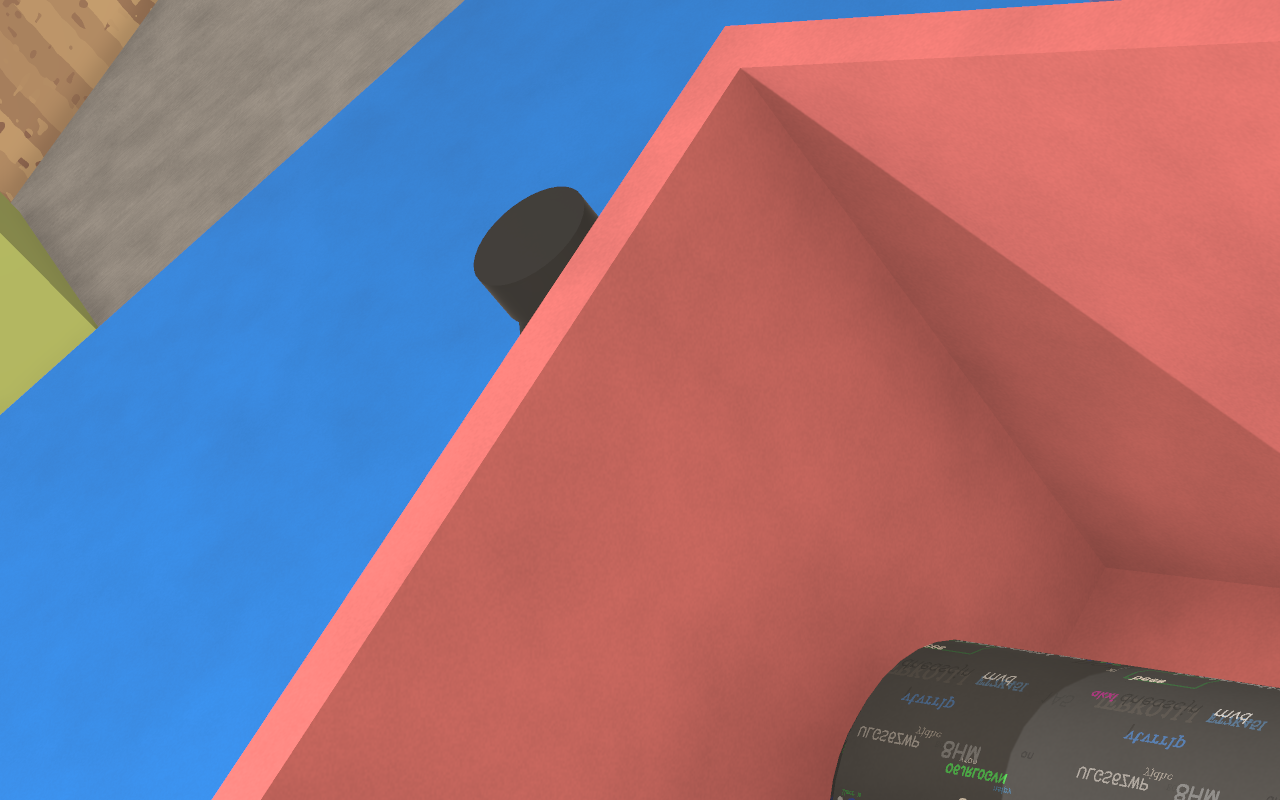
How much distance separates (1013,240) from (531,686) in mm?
132

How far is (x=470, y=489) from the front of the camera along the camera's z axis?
0.505 m

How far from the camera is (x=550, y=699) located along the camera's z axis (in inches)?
20.55

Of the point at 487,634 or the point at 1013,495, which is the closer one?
the point at 487,634

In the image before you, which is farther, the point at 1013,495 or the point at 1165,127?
the point at 1013,495

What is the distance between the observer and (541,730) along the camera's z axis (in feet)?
1.709

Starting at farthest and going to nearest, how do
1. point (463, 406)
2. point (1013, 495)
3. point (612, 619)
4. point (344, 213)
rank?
point (344, 213) → point (463, 406) → point (1013, 495) → point (612, 619)

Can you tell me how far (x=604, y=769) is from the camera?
533 millimetres

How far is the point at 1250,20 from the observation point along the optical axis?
1.529 feet

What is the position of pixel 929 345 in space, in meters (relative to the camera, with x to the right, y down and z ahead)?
(0.063, -0.012, 0.594)

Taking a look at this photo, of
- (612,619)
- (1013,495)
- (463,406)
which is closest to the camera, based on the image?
(612,619)

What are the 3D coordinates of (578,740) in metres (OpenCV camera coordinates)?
(-0.012, 0.066, 0.528)

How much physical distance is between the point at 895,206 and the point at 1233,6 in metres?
0.106

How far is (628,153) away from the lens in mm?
892

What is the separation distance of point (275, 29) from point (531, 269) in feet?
9.208

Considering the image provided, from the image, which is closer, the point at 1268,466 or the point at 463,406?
the point at 1268,466

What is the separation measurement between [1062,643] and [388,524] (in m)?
0.262

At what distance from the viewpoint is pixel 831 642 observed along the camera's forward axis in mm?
577

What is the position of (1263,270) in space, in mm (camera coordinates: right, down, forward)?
(117, -24, 513)

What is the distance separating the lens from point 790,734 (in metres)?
0.569

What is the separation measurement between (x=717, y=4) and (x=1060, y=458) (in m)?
0.352

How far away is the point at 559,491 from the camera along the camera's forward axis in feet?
1.709

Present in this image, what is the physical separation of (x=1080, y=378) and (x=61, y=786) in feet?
1.277
